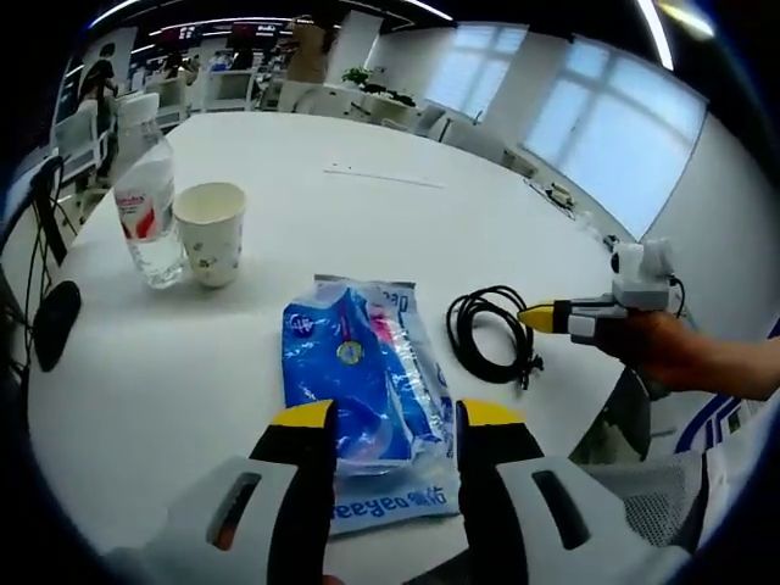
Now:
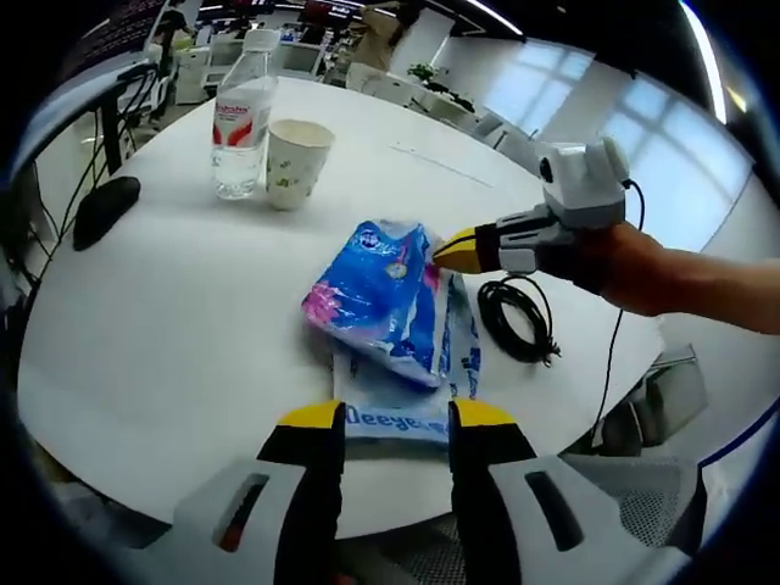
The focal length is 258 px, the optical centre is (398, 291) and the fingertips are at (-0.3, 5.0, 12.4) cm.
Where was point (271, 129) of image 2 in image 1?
[175, 209]
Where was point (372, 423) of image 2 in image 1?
[347, 515]
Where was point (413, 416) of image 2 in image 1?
[391, 494]
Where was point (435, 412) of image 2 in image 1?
[414, 481]
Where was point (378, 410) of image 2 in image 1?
[353, 498]
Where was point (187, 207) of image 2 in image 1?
[125, 305]
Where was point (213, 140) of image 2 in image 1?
[125, 234]
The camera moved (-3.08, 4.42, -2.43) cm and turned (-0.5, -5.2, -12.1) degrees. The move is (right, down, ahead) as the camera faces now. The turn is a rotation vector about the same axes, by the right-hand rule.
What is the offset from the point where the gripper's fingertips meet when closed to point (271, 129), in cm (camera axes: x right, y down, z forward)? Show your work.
In image 1: (175, 209)
Lens distortion: too large to triangulate
Depth by eye ≈ 17.9 cm
Right of the camera ≈ -11.5 cm
Down from the camera ≈ -14.6 cm
From the fingertips = (right, down, depth) - fingertips = (-11.5, -14.6, 17.9) - (-0.3, 5.0, 12.4) = (-11.2, -19.6, 5.5) cm
Between the fingers? no
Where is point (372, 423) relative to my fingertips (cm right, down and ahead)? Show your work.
In image 1: (347, 515)
Lens distortion: too large to triangulate
Depth by eye ≈ 13.1 cm
Right of the camera ≈ -1.4 cm
Down from the camera ≈ 7.4 cm
From the fingertips = (right, down, depth) - fingertips = (-1.4, 7.4, 13.1) - (-0.3, 5.0, 12.4) = (-1.1, 2.4, 0.7) cm
Between the fingers? no
